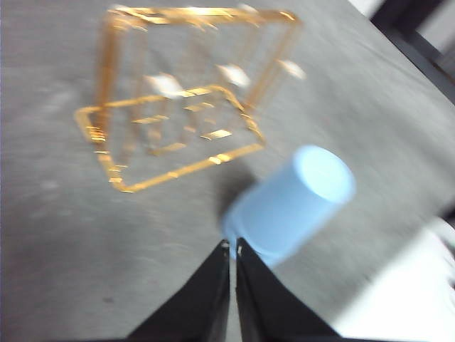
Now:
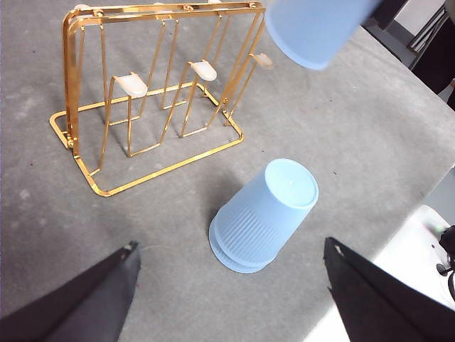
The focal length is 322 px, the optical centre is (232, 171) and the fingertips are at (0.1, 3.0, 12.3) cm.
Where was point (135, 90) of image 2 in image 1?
[168, 90]
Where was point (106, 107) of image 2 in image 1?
[137, 106]
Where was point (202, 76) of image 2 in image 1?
[232, 81]
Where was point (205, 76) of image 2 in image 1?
[234, 80]
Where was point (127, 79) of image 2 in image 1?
[160, 79]
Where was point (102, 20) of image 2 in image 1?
[141, 20]
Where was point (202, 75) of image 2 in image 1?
[233, 80]
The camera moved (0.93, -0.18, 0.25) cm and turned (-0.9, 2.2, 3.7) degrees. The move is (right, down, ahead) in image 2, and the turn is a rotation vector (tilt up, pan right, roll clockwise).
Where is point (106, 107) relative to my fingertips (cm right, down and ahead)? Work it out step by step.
Match in image 1: (137, 106)
Lens distortion: small, but the parallax is too slight for a reliable depth
Estimated depth ≈ 30.7 cm
Right of the camera ≈ -11.9 cm
Down from the camera ≈ -6.0 cm
From the fingertips = (right, down, depth) - fingertips = (-11.9, -6.0, 30.7) - (0.1, 3.0, 12.3) = (-12.0, -9.0, 18.4) cm
Between the fingers? no
